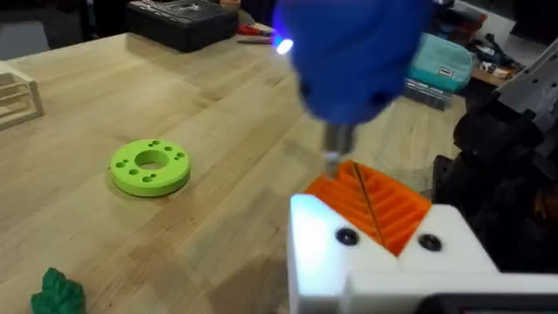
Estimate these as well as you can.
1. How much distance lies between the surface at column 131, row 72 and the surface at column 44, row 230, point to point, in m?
About 0.358 metres
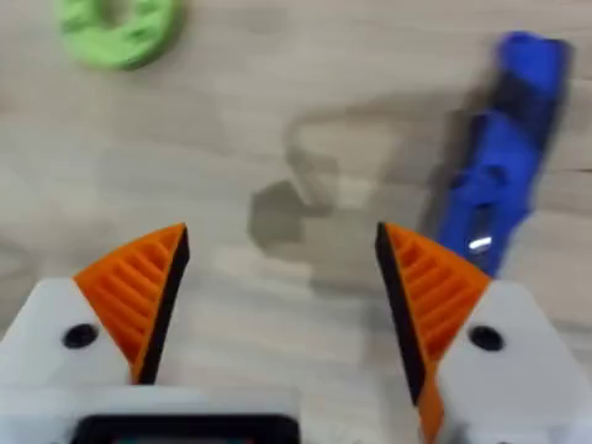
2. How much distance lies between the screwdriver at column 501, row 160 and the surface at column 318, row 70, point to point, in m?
About 0.142 metres
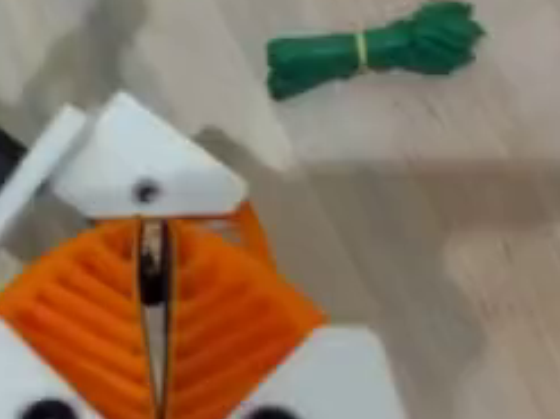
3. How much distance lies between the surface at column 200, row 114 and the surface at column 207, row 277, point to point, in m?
About 0.262 metres
